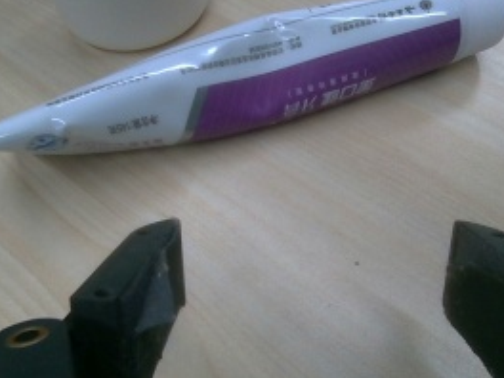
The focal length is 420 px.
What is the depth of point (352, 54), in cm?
15.1
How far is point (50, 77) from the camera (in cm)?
18.5
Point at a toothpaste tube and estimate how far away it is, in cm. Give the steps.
Location: (289, 63)
Opposite edges: (220, 32), (250, 128)
Size in pixels = sqrt((250 - 220)^2 + (128 - 32)^2) = 101 px
True size: about 3.5 cm
Distance = focal length * true size / size in pixels = 420 * 3.5 / 101 = 14.6 cm
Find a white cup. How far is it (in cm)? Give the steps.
Location: (123, 20)
Opposite edges: (65, 20), (195, 20)
Size in pixels = 195 - 65 = 130 px
True size: about 5.6 cm
Distance = focal length * true size / size in pixels = 420 * 5.6 / 130 = 18.1 cm
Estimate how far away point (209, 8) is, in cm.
20.3
